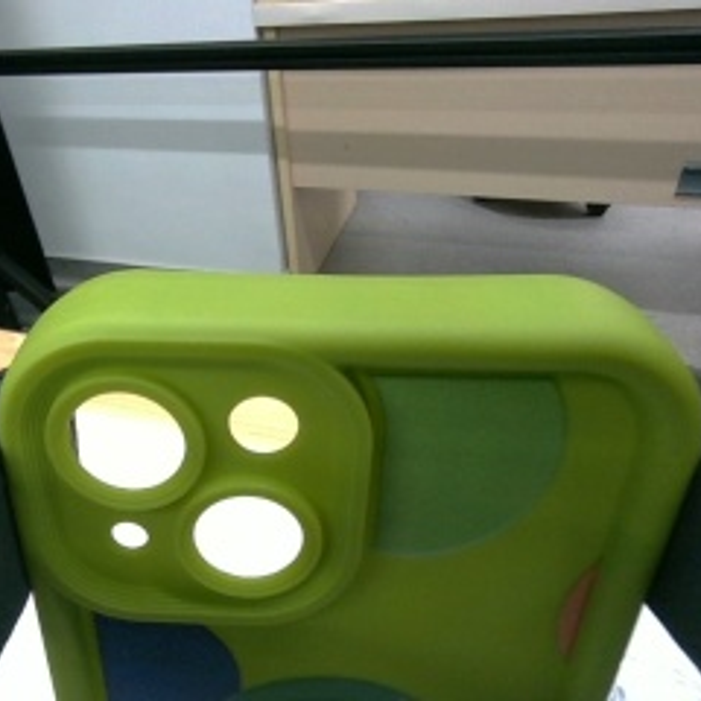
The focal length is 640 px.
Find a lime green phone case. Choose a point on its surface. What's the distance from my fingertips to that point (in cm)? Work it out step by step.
Where the fingertips would meet: at (310, 397), depth: about 11.2 cm
Lime green phone case: at (384, 541), depth: about 8.1 cm
Forward = object depth - fingertip depth = 8.1 - 11.2 = -3.1 cm
Right of the fingertips: about 0.7 cm
Down from the fingertips: about 1.6 cm
Total distance = sqrt(forward^2 + right^2 + down^2) = sqrt((-3.1)^2 + 0.7^2 + 1.6^2) = 3.6 cm
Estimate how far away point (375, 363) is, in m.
0.070
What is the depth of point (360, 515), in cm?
7.6
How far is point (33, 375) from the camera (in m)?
0.072
